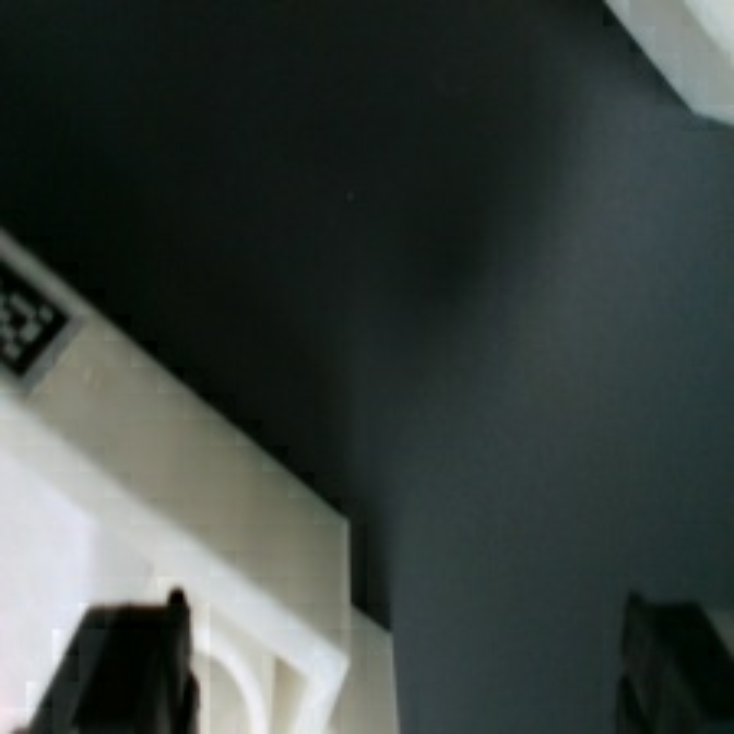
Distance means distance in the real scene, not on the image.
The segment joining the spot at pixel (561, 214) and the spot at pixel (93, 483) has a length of 107 mm.
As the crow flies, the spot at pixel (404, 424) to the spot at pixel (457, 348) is 17 mm.
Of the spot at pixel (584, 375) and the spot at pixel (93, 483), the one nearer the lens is the spot at pixel (93, 483).
